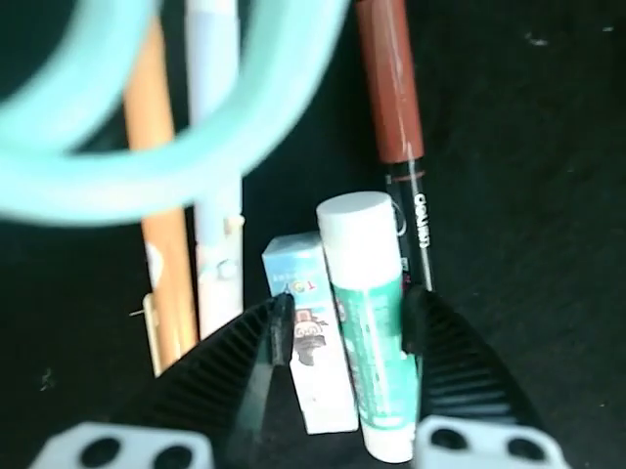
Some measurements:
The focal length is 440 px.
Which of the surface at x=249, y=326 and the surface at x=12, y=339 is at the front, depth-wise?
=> surface at x=249, y=326
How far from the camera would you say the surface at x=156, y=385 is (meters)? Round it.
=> 0.09
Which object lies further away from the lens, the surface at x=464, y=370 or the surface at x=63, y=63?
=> surface at x=63, y=63
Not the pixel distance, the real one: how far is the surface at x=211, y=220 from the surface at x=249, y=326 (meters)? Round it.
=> 0.03
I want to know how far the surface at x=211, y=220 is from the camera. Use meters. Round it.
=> 0.13
